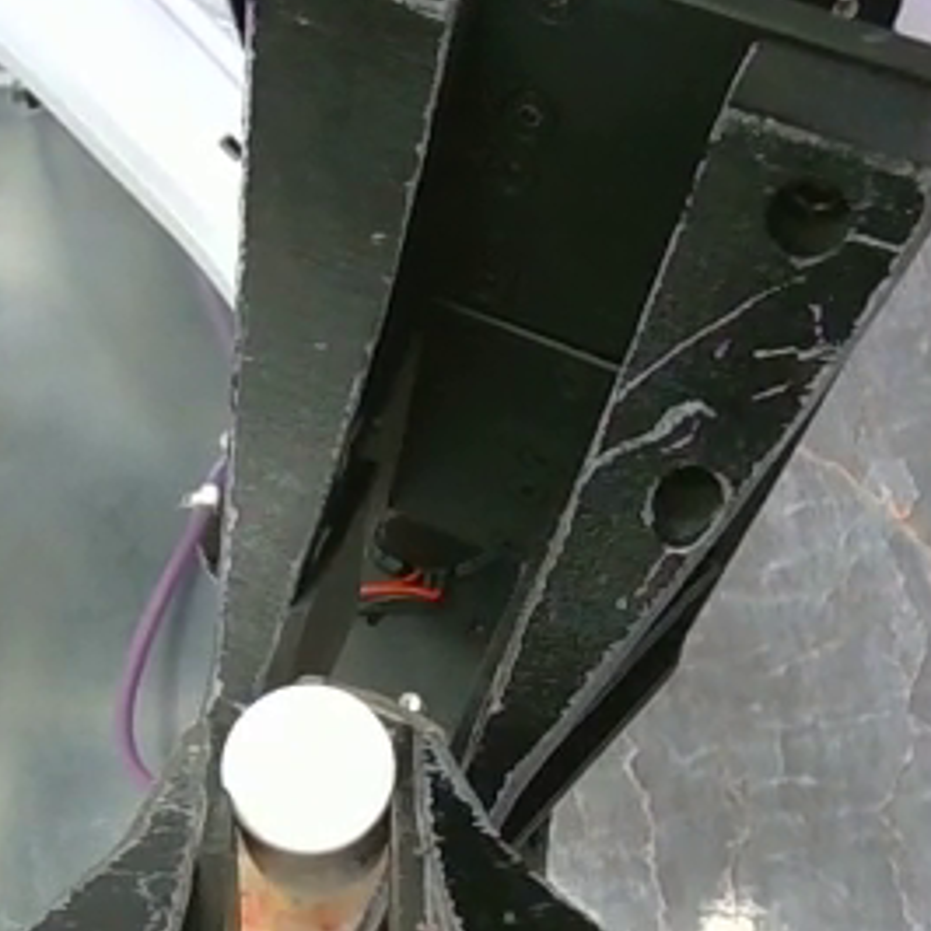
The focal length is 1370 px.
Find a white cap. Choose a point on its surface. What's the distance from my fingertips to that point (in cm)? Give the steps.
Where the fingertips would meet: at (322, 768), depth ~ 14.9 cm
White cap: at (313, 750), depth ~ 12.4 cm
Ahead = object depth - fingertip depth = 12.4 - 14.9 = -2.5 cm
Right of the fingertips ~ 0.0 cm
Down from the fingertips ~ -0.5 cm
Distance = sqrt(ahead**2 + right**2 + down**2) = sqrt((-2.5)**2 + 0.0**2 + (-0.5)**2) = 2.5 cm
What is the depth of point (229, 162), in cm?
41.7
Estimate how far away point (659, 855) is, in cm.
48.8
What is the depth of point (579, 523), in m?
0.149
